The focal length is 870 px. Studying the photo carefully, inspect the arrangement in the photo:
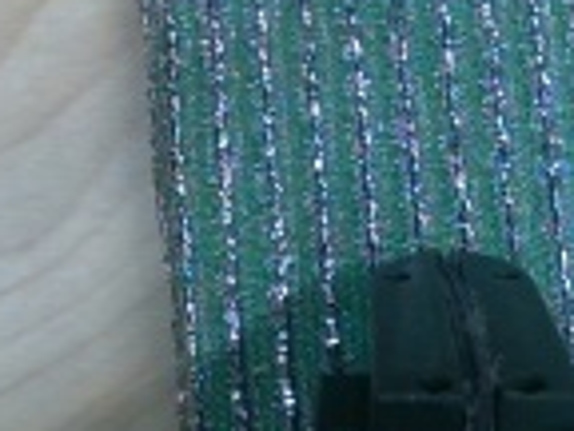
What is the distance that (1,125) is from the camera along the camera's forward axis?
0.134 meters

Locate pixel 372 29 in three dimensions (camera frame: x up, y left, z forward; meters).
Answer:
(0.028, -0.013, 0.134)

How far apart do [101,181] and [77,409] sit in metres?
0.033

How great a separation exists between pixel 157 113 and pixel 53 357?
39mm

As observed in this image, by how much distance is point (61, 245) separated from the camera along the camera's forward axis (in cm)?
12.9

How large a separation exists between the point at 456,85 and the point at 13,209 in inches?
2.68

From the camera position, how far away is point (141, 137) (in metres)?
0.133

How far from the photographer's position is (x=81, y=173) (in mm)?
132

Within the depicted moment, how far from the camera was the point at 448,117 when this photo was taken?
0.428 ft

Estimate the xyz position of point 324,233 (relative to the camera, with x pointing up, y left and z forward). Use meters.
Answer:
(-0.003, -0.005, 0.117)

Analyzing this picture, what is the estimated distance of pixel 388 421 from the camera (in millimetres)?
78

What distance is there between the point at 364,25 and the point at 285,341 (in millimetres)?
53

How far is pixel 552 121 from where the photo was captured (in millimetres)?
129

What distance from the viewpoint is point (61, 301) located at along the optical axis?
0.417 feet

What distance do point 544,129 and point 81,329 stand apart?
74 millimetres

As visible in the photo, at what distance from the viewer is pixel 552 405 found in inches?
3.02

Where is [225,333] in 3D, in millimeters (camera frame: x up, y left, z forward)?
(-17, 8, 123)

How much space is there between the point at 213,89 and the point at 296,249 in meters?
0.030
